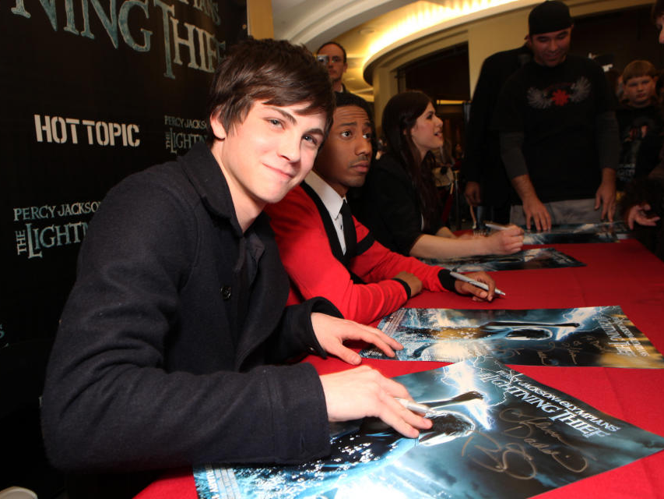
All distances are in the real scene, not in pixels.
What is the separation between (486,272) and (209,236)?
104 centimetres

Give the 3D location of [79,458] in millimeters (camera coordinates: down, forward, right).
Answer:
(219, 487, -266)

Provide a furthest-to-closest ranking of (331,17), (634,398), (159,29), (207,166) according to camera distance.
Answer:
(331,17), (159,29), (207,166), (634,398)

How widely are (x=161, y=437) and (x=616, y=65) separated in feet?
26.2

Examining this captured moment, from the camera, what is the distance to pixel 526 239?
1.98m

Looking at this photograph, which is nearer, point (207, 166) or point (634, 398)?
point (634, 398)

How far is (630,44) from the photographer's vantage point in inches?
258

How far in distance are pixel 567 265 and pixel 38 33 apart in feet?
5.96

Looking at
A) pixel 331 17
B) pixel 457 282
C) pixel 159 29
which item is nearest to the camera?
pixel 457 282

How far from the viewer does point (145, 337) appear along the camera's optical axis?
554 millimetres

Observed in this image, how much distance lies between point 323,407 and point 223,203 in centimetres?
38

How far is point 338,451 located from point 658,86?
3528 mm

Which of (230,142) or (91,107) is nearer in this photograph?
(230,142)

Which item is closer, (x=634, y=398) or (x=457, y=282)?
(x=634, y=398)

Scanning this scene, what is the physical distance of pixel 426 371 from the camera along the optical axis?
2.52ft

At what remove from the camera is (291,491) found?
1.62ft

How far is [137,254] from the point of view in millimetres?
560

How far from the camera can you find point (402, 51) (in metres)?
9.18

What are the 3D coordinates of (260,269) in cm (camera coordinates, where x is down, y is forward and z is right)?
(4, 90, -14)

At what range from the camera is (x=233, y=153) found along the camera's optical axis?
0.85m

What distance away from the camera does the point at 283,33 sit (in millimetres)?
7003

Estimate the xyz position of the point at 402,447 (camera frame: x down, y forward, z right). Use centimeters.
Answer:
(24, 56, 8)

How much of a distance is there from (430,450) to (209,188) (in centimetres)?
51
